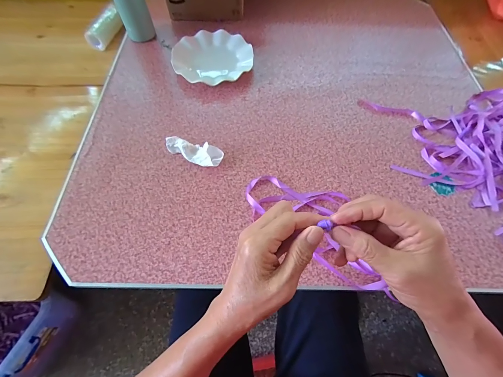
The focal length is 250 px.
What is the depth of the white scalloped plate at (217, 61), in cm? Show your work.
Edge pixels: (171, 57), (253, 57)
Actual span ≈ 19.3 cm
Span in pixels = 253 − 171 = 82 px
Depth = focal length × actual span / span in pixels = 250 × 19.3 / 82 = 58.8 cm
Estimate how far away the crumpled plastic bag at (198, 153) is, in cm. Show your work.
Edge pixels: (165, 145), (223, 155)
Actual span ≈ 10.9 cm
Span in pixels = √((223 − 165)² + (155 − 145)²) = 59 px
Depth = focal length × actual span / span in pixels = 250 × 10.9 / 59 = 46.2 cm
